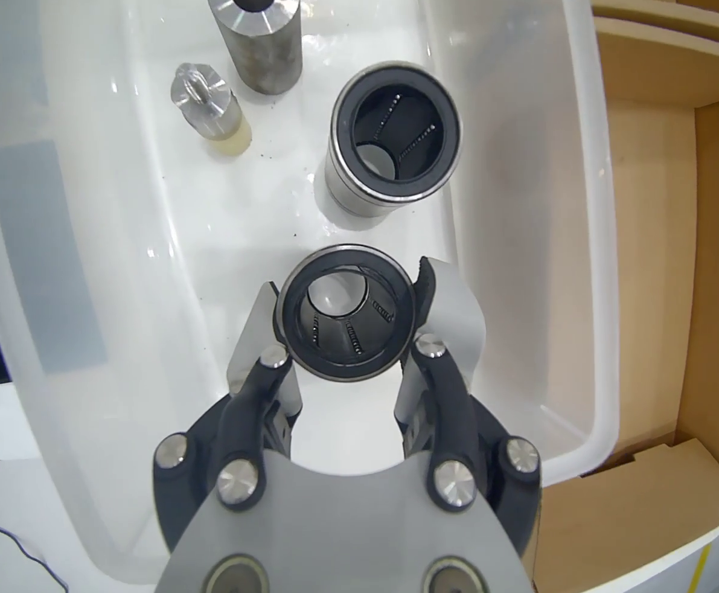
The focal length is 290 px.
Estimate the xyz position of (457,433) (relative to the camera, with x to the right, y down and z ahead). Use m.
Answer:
(0.023, 0.033, 0.069)

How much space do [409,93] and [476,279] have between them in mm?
111

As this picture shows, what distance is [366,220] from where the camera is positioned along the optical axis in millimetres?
180

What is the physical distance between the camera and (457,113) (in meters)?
0.107

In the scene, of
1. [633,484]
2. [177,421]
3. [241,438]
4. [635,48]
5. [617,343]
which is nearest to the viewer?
[241,438]

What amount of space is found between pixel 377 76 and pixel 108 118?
0.151 meters

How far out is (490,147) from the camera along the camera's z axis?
0.134 meters

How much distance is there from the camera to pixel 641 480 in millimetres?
218

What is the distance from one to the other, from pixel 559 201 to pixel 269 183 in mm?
149

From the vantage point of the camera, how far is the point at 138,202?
159 millimetres

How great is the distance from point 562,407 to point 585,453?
1.8 centimetres

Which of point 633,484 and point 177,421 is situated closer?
point 177,421

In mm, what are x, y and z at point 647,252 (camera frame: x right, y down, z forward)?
(222, -34, 209)

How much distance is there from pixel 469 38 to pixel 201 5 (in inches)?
5.92

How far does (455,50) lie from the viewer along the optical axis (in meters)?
0.142

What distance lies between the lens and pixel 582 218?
0.311ft

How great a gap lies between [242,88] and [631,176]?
0.273m

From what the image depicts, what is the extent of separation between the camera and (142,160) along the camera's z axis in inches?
6.17

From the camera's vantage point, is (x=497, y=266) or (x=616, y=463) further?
(x=616, y=463)

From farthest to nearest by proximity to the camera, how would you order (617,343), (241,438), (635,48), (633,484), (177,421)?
(633,484), (177,421), (635,48), (617,343), (241,438)

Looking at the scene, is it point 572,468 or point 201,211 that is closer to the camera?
point 572,468

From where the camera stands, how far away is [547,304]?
0.120m

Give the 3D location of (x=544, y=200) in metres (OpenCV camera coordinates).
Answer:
(0.072, -0.037, 0.109)
